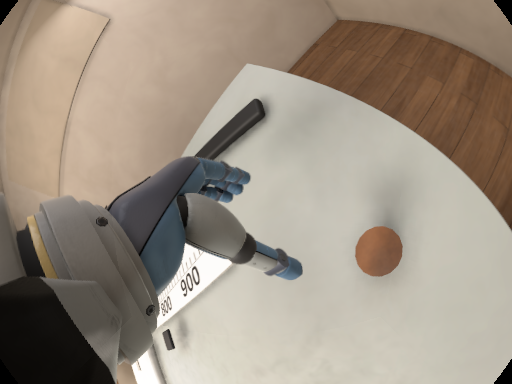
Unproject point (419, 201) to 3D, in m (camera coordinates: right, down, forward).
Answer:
(0.153, 0.009, 0.124)

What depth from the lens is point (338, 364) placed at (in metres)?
0.121

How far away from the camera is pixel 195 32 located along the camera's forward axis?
0.960 metres

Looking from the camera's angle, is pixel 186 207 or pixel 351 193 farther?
pixel 351 193

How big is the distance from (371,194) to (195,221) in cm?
16.7

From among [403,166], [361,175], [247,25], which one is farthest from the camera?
[247,25]

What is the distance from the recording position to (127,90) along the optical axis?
3.378ft

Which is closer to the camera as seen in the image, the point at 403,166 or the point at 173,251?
the point at 173,251

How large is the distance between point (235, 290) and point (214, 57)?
155.3cm

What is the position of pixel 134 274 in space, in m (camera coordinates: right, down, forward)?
(-0.034, 0.023, 0.040)

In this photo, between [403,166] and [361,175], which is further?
[361,175]

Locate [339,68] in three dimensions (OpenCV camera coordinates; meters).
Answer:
(0.635, -0.940, 1.080)

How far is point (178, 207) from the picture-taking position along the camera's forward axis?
75 mm

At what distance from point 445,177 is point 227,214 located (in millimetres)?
195

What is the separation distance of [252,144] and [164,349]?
2.110 feet

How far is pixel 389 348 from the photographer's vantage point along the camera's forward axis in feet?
0.314

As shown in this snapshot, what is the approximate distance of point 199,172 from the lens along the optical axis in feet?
0.341

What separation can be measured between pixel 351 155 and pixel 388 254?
12.4cm

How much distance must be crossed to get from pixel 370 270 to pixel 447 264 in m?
0.090

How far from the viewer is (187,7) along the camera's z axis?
2.575 feet

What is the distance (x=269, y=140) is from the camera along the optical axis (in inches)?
11.30

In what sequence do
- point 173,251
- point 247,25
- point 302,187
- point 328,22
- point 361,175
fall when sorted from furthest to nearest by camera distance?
point 328,22 → point 247,25 → point 302,187 → point 361,175 → point 173,251

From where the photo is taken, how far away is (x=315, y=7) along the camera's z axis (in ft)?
3.430
